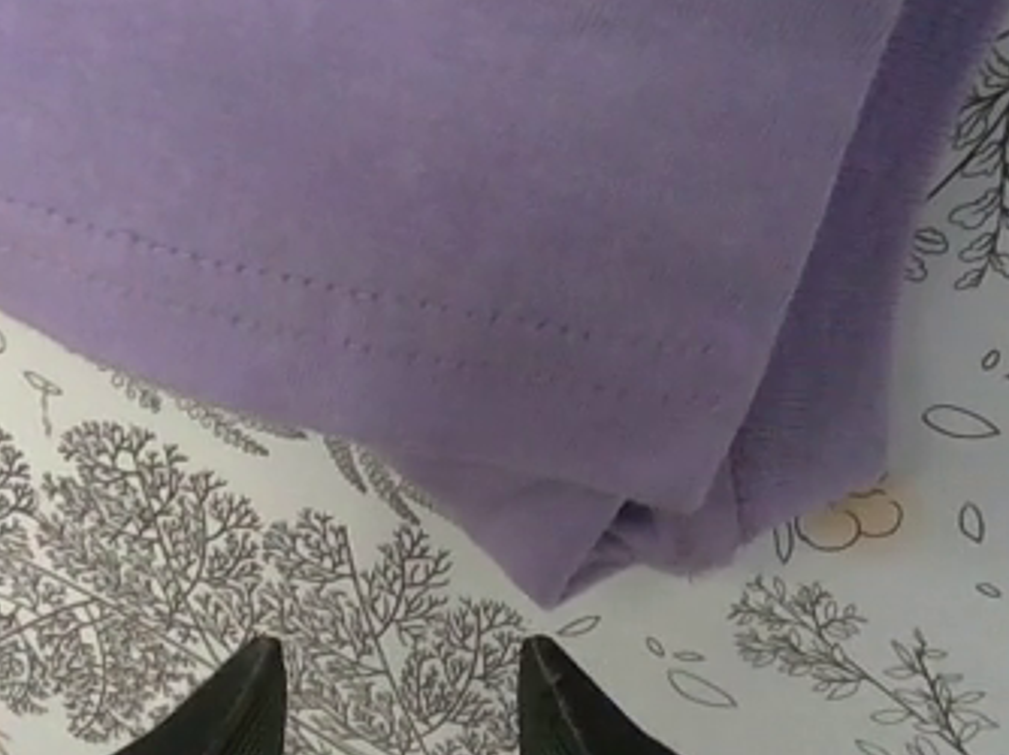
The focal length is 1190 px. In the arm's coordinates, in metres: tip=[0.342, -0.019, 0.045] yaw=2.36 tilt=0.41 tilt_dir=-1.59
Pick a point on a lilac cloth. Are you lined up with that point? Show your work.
Lilac cloth: at (418, 119)
Where the gripper would land: (468, 517)
Error right in the image ≈ 0.000 m
Error up in the image ≈ 0.065 m
Image right, in the arm's axes = (cos(yaw), sin(yaw)) = (cos(2.36), sin(2.36)) = (-0.710, 0.704)
Image up, in the arm's axes = (-sin(yaw), cos(yaw)) = (-0.704, -0.710)
Move = error right × image right + error up × image up = 0.000 × (-0.710, 0.704) + 0.065 × (-0.704, -0.710) = (-0.046, -0.046) m
Target = tip + move = (0.342, -0.019) + (-0.046, -0.046) = (0.296, -0.065) m
Distance to move = √((-0.046)² + (-0.046)²) = 0.065 m
Lined up (within 0.02 m)? 0.065 ≥ 0.02, so no
